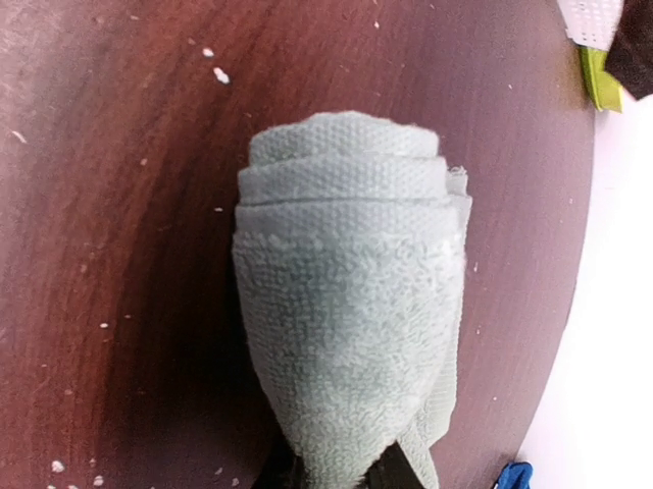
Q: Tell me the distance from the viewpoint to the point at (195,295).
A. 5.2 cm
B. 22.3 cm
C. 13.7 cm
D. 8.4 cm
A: D. 8.4 cm
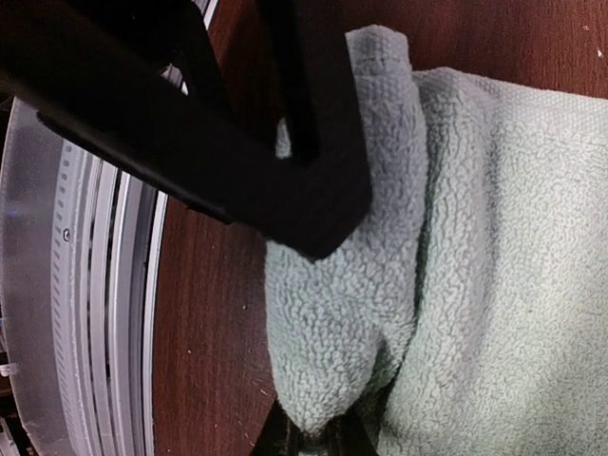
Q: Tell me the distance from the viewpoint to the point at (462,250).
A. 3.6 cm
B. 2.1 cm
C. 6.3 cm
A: C. 6.3 cm
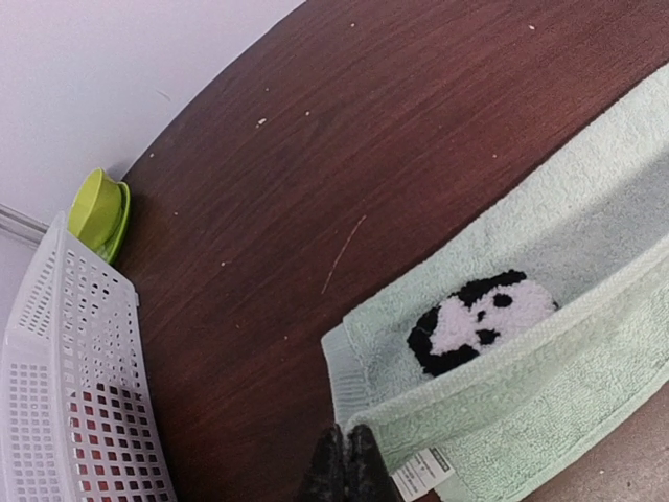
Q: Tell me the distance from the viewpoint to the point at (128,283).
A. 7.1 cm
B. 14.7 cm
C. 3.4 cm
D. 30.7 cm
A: D. 30.7 cm
